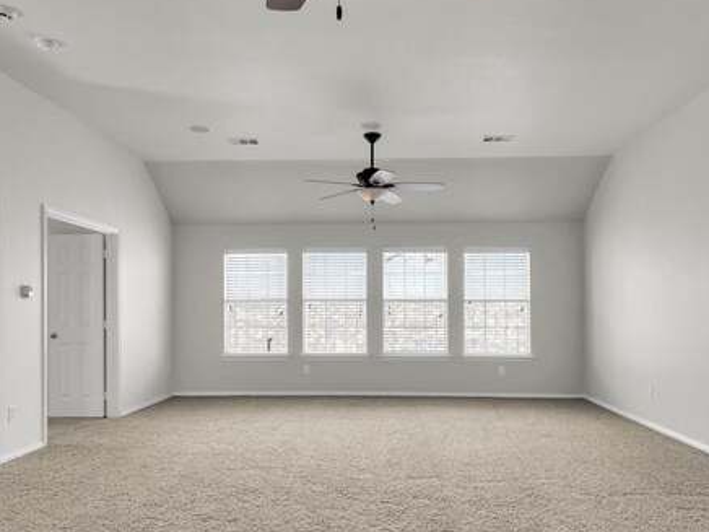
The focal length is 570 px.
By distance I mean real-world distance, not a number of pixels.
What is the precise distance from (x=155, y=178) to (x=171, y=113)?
2351mm

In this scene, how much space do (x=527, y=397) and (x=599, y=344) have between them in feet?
4.22

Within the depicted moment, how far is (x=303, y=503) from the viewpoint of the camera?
3.35m

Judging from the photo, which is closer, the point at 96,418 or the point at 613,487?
the point at 613,487

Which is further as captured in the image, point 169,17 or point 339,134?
point 339,134

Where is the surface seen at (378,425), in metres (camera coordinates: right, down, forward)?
(0.25, 1.70, 5.91)

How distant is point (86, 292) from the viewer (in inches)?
255

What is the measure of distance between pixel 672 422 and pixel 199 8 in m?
5.33

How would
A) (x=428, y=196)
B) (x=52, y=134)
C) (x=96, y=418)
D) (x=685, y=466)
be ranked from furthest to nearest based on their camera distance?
(x=428, y=196)
(x=96, y=418)
(x=52, y=134)
(x=685, y=466)

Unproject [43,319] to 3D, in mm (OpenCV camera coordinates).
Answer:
(-2726, 479, 4994)

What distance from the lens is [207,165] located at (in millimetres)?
7474

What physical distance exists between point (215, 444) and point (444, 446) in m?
2.06

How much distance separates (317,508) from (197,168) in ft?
17.6

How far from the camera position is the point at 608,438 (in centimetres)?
521

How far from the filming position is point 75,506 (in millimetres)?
3325

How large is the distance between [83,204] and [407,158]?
3.72 m

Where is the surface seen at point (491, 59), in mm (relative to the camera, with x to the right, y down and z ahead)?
(1023, -1521, 4351)

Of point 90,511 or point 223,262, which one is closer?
point 90,511

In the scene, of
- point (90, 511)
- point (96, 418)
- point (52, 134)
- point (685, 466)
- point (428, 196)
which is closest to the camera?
point (90, 511)

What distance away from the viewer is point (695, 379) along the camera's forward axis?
4957 mm

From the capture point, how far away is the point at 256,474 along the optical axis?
403 centimetres

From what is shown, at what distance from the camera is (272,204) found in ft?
26.8

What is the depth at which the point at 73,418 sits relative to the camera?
628 cm
